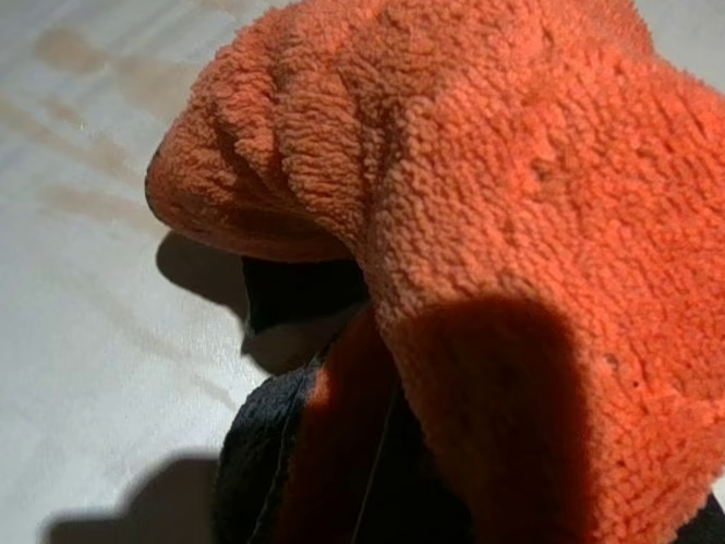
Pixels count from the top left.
Has point <193, 381> got more than 0.1 metres of space between it and the camera?
Yep.

Has point <130, 329> got more than 0.5 metres of space between it and the camera?
Nope.

Has point <8, 110> got more than 0.14 metres of space between it and the camera?
Yep.

Has point <279, 362> got more than 0.1 metres of space between it and the camera?
Yep.

Has point <101, 424> got more than 0.3 metres of space between it and the camera?
Nope.

Has point <116, 534> got more than 0.3 metres of space between it and the camera?
Nope.

